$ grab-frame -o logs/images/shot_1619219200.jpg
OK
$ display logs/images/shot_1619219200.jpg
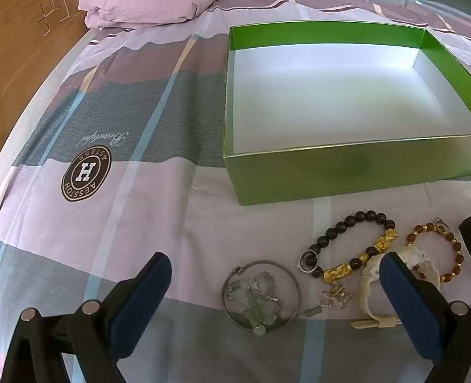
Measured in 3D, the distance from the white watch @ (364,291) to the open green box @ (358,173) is 3.5 inches.
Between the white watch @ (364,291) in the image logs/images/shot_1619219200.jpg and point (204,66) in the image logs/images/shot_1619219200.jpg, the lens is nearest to the white watch @ (364,291) in the image logs/images/shot_1619219200.jpg.
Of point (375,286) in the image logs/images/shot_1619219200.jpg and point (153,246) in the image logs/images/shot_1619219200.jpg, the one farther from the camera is point (153,246) in the image logs/images/shot_1619219200.jpg.
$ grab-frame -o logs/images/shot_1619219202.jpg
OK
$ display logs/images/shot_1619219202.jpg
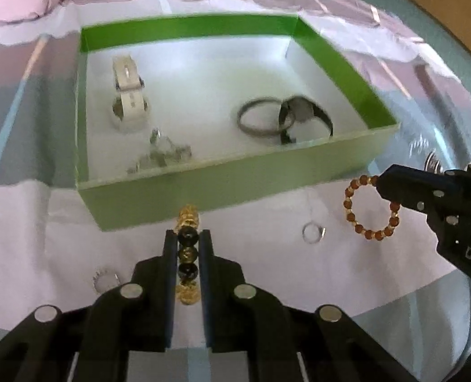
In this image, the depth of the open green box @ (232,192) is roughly 7.9 inches.
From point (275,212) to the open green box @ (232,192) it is 2.0 inches.
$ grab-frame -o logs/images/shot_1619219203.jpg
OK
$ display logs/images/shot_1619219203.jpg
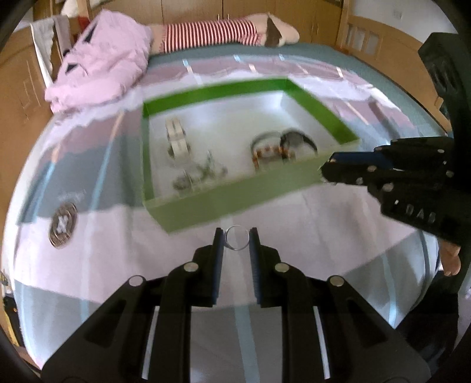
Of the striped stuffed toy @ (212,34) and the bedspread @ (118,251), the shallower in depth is the bedspread.
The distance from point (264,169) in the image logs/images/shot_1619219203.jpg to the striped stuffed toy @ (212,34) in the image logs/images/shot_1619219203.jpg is 36.2 inches.
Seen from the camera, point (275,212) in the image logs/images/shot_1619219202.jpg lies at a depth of 9.1 inches.
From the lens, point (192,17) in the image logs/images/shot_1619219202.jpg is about 10.0 inches away.
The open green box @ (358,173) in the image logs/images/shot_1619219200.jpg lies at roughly 7.0 inches from the camera.
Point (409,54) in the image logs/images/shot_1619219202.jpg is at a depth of 18.9 inches.
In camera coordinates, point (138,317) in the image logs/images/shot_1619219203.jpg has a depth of 1.8 inches.
